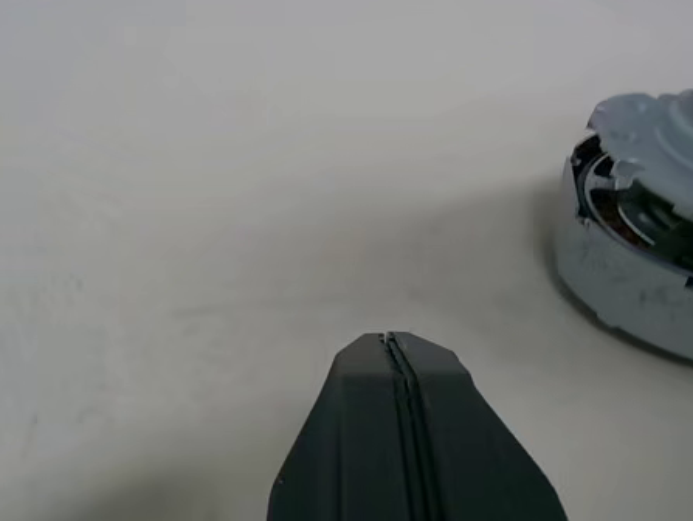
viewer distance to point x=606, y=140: 0.174 meters
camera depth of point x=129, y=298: 0.184 meters
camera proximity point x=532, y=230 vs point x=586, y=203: point x=586, y=203
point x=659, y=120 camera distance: 0.181 meters
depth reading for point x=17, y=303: 0.183 meters
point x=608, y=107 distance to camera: 0.188 meters
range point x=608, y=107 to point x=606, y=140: 0.019 meters
